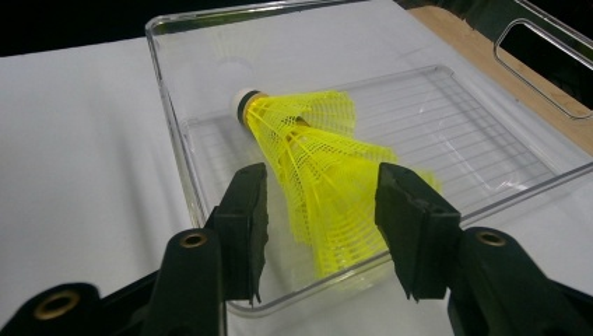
Prompt: Depth reading at the point at (x=39, y=178)? (Unit: mm)
Response: 183 millimetres.

Prompt: Is the distance from the camera to the point at (x=189, y=95) smaller than the distance from the camera to the point at (x=195, y=198)? Yes or no?
Response: No.

Prompt: Is the point at (x=369, y=81) nearer to the camera than the point at (x=460, y=144), or the other way round?
Response: The point at (x=460, y=144).

